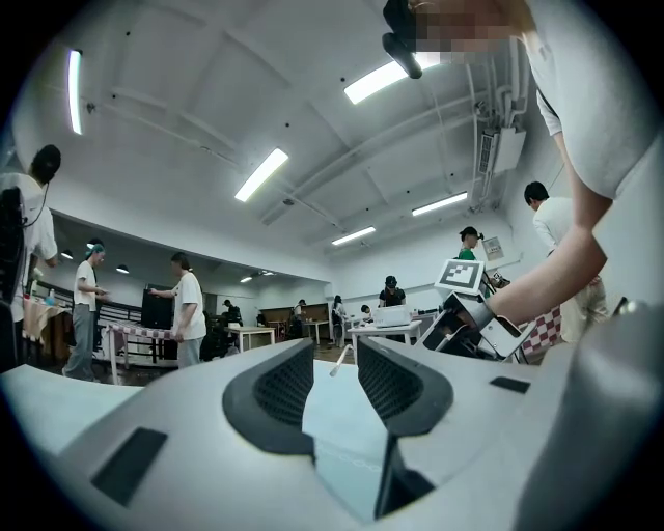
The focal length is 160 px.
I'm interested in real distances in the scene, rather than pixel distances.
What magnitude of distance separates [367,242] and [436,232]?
232.6 centimetres

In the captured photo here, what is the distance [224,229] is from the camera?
10.203 ft

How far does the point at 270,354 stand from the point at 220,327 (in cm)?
356.2

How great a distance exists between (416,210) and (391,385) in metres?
4.249

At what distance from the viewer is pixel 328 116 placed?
1920 mm

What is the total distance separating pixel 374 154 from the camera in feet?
8.099

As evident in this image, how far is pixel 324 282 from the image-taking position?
576.1 centimetres

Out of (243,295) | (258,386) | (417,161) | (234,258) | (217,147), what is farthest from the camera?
(243,295)

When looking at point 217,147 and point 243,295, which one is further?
point 243,295

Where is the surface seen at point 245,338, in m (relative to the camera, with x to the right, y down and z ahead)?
(-2.259, 1.936, 3.427)

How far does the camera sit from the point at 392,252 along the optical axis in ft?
16.762

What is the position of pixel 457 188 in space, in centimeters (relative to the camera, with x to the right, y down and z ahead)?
(315.6, -191.9, 320.8)

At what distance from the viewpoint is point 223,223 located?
3093 millimetres

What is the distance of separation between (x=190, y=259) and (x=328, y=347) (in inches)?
216.50

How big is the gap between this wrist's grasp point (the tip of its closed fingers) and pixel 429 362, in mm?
65

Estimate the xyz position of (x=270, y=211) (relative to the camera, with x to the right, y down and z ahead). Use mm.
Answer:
(-1579, -1266, 3587)

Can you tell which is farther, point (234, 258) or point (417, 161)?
point (234, 258)

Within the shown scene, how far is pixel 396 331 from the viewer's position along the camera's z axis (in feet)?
5.814

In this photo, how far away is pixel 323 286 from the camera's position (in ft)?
18.670

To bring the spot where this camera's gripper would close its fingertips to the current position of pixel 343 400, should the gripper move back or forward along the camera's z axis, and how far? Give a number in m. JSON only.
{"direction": "forward", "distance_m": 0.226}

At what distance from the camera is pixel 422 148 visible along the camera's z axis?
7.891 feet

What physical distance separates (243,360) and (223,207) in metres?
4.150

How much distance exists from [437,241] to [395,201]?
6.466ft

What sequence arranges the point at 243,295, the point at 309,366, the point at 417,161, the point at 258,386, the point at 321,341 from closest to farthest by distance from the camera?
the point at 258,386, the point at 309,366, the point at 417,161, the point at 321,341, the point at 243,295

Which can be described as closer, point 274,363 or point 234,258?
point 274,363

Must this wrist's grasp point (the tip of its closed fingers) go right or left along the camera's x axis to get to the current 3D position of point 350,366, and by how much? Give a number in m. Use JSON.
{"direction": "right", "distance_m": 0.061}

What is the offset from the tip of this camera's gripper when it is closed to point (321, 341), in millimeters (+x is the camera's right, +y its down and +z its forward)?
(-461, 2621, 4812)
